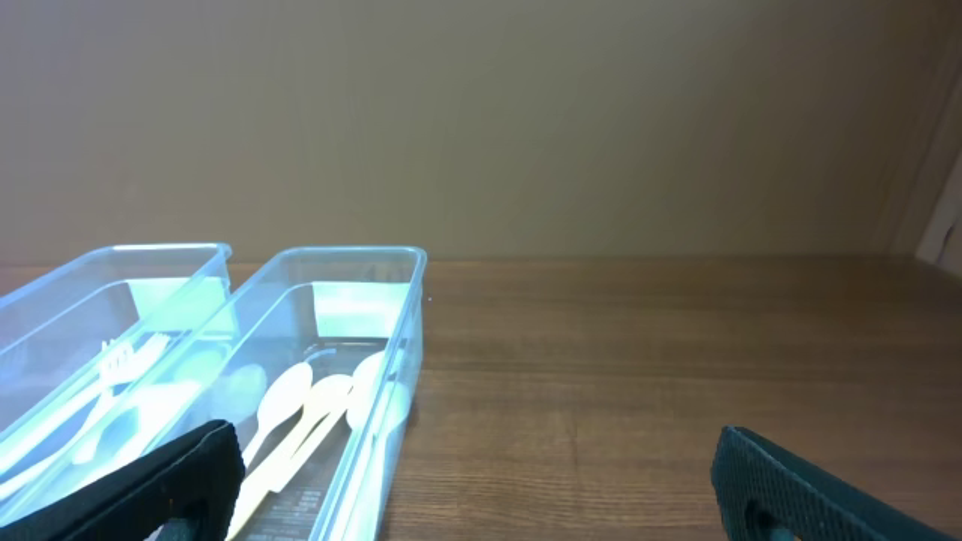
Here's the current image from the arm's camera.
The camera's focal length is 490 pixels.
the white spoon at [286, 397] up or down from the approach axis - down
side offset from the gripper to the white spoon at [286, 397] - left by 15.5 centimetres
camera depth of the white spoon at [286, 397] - 39.3 centimetres
